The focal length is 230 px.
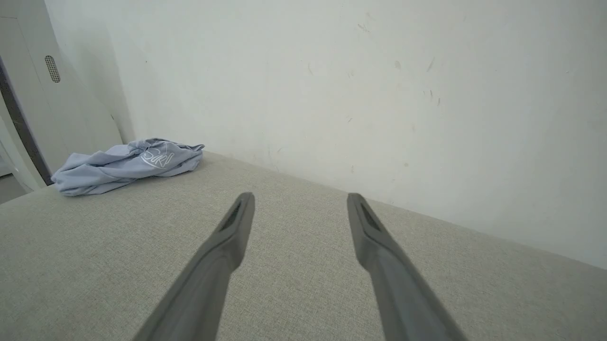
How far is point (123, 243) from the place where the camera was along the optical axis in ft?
0.988

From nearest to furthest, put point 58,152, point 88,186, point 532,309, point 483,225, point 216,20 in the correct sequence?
1. point 532,309
2. point 88,186
3. point 483,225
4. point 216,20
5. point 58,152

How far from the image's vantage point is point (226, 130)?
2.537 feet

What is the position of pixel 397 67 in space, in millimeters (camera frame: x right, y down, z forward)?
(199, -214, 482)

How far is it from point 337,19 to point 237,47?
0.288 metres

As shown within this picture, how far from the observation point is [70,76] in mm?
787

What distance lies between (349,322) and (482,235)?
0.321m

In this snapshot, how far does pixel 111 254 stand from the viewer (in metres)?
0.285

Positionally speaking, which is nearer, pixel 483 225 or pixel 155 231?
pixel 155 231

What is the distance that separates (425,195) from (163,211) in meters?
0.548

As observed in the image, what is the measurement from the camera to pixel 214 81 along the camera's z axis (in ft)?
2.356

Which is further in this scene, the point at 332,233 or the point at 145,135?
the point at 145,135

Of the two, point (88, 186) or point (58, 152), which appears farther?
point (58, 152)

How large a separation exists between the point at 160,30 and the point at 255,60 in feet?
1.277

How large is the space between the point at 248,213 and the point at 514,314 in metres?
0.336

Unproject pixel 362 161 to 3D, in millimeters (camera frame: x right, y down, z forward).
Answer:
(154, -21, 598)

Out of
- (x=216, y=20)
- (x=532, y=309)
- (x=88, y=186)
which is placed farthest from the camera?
(x=216, y=20)

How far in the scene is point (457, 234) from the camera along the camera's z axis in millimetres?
389

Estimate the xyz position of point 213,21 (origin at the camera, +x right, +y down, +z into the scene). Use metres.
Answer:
(-0.247, -0.412, 0.639)

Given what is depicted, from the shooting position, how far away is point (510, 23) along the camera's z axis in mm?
378

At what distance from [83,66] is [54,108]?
1.342 ft

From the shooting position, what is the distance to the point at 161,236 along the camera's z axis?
314 millimetres

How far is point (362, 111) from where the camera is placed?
0.550m
